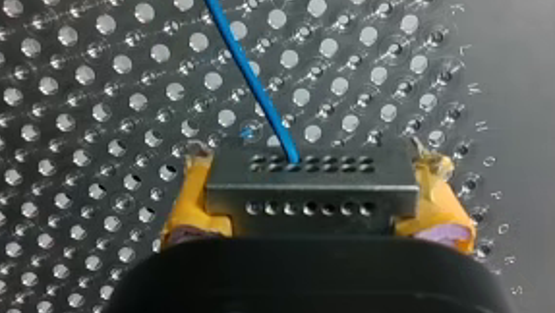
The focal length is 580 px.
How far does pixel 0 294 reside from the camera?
34.8 cm

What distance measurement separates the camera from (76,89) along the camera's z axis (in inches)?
11.71

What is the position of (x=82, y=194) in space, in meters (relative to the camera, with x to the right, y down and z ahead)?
(-0.105, 0.020, 0.319)

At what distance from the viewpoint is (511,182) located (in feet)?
0.970

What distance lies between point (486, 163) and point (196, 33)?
6.31 inches

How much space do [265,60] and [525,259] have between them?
177 mm

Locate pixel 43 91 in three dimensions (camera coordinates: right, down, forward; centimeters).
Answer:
(-11.8, -3.3, 29.9)

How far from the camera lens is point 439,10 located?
0.267 meters

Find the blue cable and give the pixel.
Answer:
(225, 28)

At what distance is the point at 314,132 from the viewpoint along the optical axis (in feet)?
0.968

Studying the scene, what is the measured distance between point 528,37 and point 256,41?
5.12 inches

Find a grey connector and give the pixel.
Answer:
(310,188)

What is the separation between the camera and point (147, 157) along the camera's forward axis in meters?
0.308

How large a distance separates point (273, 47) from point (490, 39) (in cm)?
10.4

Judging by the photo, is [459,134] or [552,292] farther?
[552,292]

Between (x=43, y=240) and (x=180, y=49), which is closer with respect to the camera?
(x=180, y=49)

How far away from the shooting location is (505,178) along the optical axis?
0.295 meters

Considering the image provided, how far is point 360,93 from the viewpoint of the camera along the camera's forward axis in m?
0.285

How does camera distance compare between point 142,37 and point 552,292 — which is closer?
point 142,37
